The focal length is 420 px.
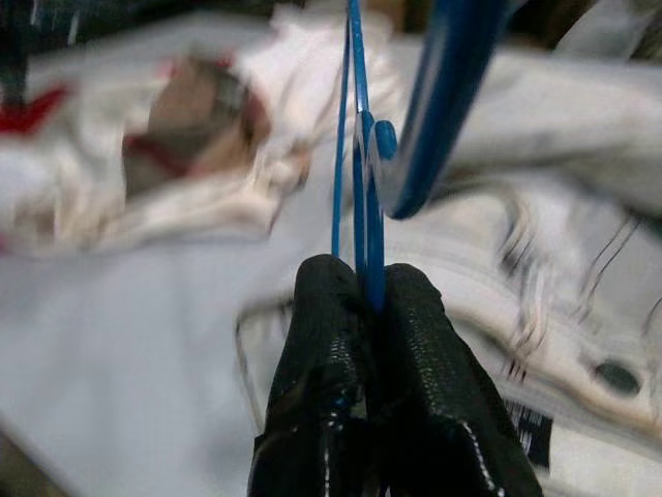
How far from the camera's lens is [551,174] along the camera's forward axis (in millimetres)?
230

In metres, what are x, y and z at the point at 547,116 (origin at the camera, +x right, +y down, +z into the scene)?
(0.116, -0.068, 0.219)

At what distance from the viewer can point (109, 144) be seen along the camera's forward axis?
318 mm

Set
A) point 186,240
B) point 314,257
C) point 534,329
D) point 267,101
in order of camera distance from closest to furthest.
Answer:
point 314,257 → point 534,329 → point 186,240 → point 267,101

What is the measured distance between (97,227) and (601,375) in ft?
0.985

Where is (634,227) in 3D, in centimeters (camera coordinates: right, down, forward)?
(17.0, -1.0, 23.1)

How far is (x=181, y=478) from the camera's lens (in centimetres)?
18.1

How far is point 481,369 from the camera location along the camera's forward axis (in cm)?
6.6

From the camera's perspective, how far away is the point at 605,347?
0.183m

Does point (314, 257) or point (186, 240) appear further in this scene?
point (186, 240)

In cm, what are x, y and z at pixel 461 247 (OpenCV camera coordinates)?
(6.4, 0.1, 20.0)

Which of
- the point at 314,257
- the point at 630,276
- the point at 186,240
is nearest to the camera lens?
the point at 314,257

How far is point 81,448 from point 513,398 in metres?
0.193

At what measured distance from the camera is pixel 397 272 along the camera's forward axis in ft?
0.280

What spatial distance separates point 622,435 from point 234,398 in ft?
0.537

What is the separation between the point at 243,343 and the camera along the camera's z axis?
214 millimetres

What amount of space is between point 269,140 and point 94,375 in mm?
213

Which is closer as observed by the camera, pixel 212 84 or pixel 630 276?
pixel 630 276

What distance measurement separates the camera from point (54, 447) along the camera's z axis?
0.195 meters

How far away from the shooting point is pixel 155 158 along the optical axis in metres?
0.311

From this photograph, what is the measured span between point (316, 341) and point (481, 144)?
8.01 inches

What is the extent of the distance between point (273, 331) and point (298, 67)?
289 millimetres

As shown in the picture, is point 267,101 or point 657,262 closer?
point 657,262
